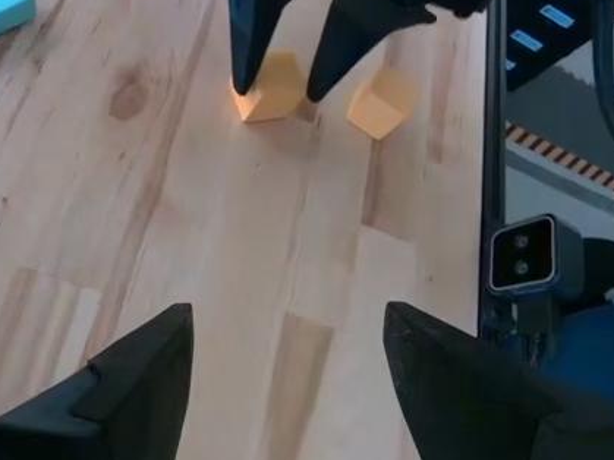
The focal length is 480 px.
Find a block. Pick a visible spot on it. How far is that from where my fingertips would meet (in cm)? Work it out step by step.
Where the fingertips would meet: at (296, 327), depth ≈ 11.0 cm
Block: at (270, 101), depth ≈ 27.2 cm
Ahead = object depth - fingertip depth = 27.2 - 11.0 = 16.2 cm
Right of the fingertips ≈ 0.0 cm
Down from the fingertips ≈ -10.1 cm
Straight-line distance = √(ahead² + right² + down²) = √(16.2² + 0.0² + (-10.1)²) = 19.1 cm
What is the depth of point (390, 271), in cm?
29.2
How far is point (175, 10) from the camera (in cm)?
29.3
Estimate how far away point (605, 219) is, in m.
1.848
